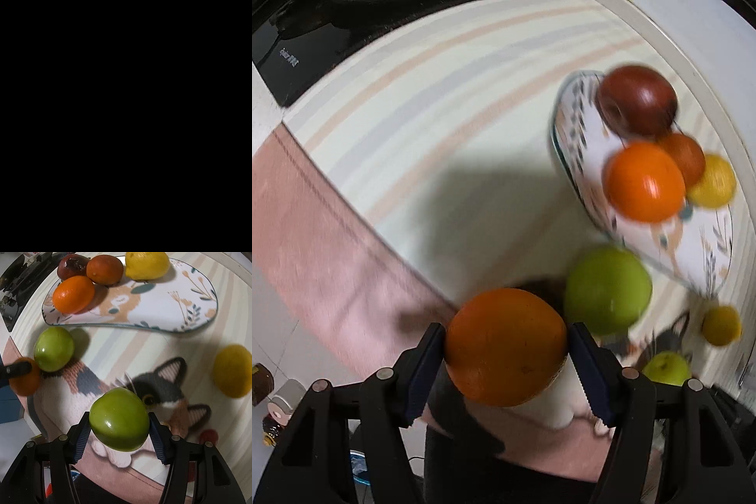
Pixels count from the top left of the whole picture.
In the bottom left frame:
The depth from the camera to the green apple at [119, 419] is 9 centimetres.
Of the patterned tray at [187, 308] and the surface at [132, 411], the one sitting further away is the patterned tray at [187, 308].
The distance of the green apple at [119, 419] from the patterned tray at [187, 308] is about 15 centimetres.
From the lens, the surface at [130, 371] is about 14 centimetres away.
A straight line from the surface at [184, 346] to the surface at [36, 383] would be 20 centimetres long.
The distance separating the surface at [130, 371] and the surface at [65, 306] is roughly 12 centimetres.
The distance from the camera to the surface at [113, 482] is 13 centimetres.
